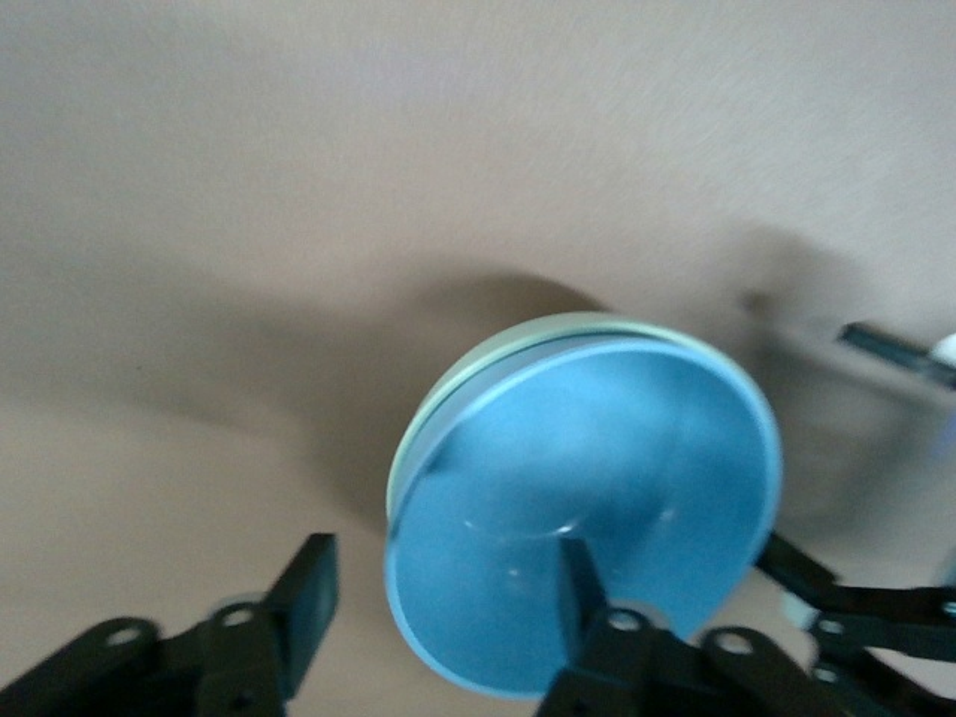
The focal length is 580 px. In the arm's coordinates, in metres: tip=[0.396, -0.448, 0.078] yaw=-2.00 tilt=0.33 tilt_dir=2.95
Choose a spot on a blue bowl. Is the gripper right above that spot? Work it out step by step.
Blue bowl: pixel (602, 429)
Where the gripper would land: (441, 457)
Gap right in the image ≈ 0.064 m
Gap up in the image ≈ 0.007 m
Image right, in the arm's axes = (cos(yaw), sin(yaw)) = (cos(-2.00), sin(-2.00)) = (-0.416, -0.909)
Image up, in the arm's axes = (-sin(yaw), cos(yaw)) = (0.909, -0.416)
Move = gap right · image right + gap up · image up = 0.064 · (-0.416, -0.909) + 0.007 · (0.909, -0.416) = (-0.020, -0.061) m
Goal = tip + move = (0.396, -0.448) + (-0.020, -0.061) = (0.376, -0.509) m
Length of the move = √((-0.020)² + (-0.061)²) = 0.064 m
Lined up (within 0.02 m)? 0.064 ≥ 0.02, so no
